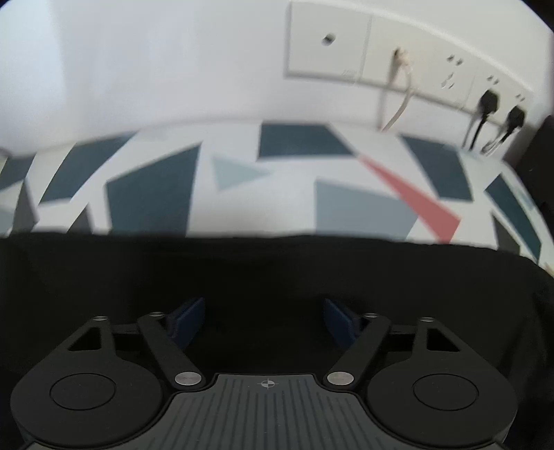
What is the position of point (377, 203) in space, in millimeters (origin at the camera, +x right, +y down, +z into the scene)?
(100, -27, 213)

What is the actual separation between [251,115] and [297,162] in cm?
10.7

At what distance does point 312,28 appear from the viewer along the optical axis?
210 mm

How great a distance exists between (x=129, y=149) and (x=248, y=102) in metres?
0.153

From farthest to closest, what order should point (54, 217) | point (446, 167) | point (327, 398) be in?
point (446, 167)
point (54, 217)
point (327, 398)

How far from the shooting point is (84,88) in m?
0.233

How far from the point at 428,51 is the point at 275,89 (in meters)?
0.210

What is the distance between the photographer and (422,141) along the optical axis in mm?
280

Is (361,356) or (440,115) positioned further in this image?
(440,115)

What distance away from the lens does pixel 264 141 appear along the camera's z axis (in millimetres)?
260

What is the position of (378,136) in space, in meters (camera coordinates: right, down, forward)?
(0.140, -0.120, 0.279)

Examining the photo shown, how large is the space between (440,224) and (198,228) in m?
0.217

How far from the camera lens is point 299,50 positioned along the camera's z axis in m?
0.233

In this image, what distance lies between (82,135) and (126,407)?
0.386 metres

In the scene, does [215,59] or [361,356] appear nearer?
[361,356]

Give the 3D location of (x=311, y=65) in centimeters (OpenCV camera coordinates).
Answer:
(5.3, -19.5, 24.7)

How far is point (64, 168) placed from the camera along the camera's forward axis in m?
0.246

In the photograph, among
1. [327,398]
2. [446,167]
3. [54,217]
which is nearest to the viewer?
[327,398]

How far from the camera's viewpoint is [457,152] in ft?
0.898

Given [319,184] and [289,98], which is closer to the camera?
[319,184]

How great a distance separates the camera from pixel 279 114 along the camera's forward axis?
0.969ft

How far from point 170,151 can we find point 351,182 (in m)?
0.187

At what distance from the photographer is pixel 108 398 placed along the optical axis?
0.040 metres
